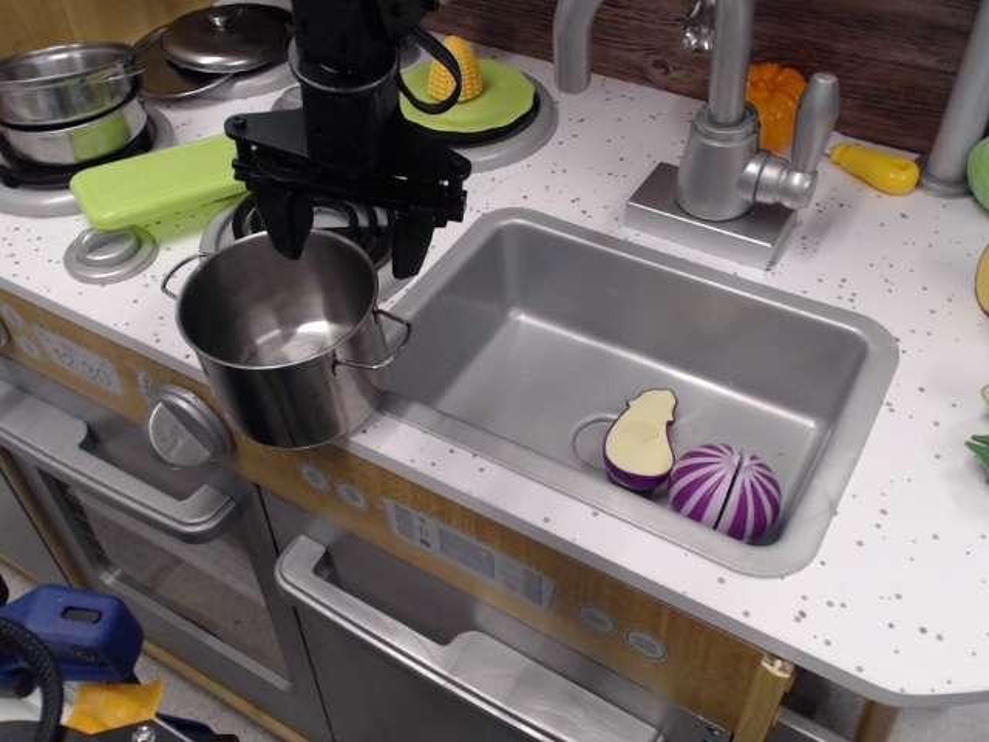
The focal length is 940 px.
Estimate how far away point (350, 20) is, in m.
0.32
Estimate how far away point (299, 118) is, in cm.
39.2
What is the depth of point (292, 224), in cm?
42.9
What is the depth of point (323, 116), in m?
0.36
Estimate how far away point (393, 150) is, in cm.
38.6
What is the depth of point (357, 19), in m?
0.32
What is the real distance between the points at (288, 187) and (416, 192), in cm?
5.6
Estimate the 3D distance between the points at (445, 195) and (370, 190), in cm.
3.2
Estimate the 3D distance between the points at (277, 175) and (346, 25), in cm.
9.2
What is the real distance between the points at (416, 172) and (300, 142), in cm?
4.9
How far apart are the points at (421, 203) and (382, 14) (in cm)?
9.0
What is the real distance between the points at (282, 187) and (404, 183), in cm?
5.2
